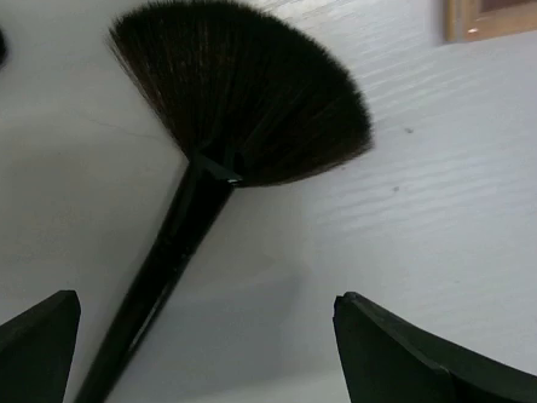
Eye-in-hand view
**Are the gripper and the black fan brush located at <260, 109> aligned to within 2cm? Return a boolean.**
false

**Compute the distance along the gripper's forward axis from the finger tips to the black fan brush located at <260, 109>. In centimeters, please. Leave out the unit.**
4.6

